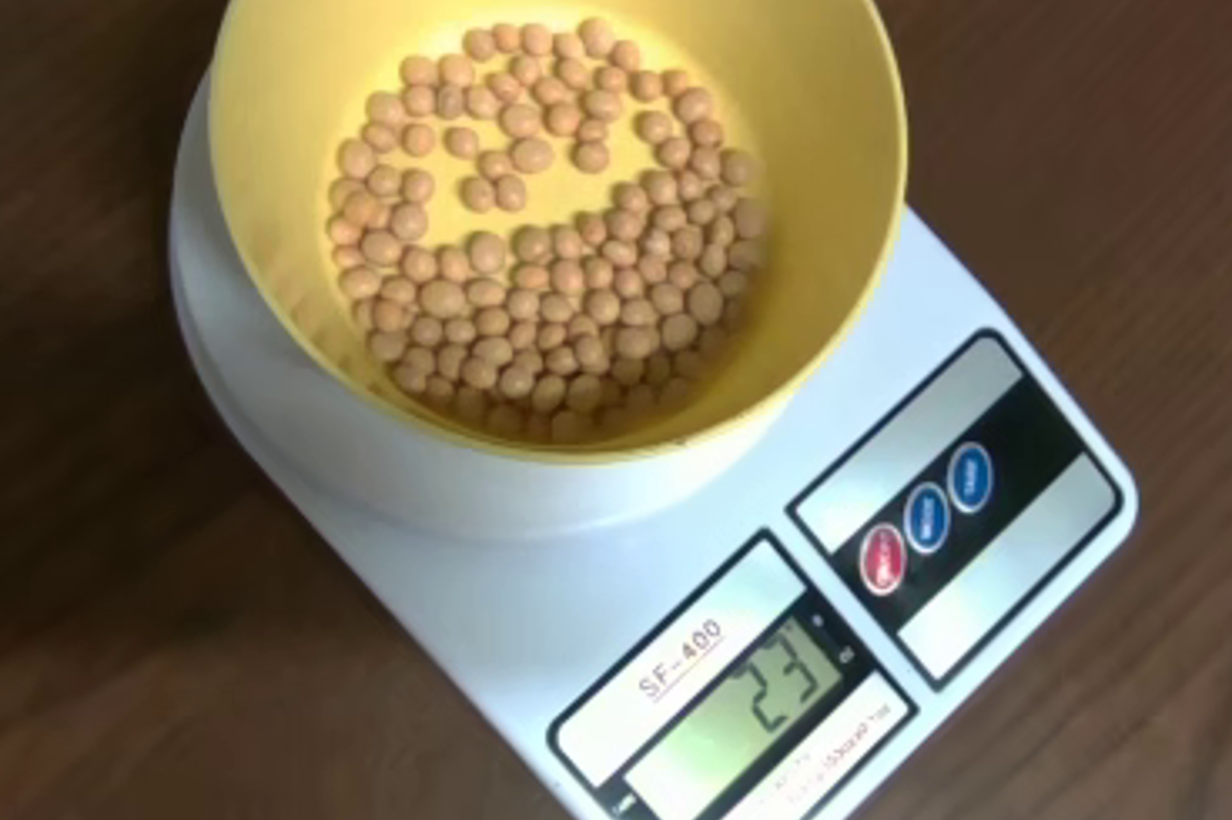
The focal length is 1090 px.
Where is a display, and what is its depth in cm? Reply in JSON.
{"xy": [785, 681], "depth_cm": 24.3}
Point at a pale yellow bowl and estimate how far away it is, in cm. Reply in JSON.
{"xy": [768, 31], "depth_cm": 21.2}
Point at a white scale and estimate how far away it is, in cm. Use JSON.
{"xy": [718, 650], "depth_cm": 24.1}
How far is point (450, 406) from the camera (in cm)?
21.6
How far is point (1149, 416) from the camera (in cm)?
28.0
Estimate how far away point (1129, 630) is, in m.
0.27
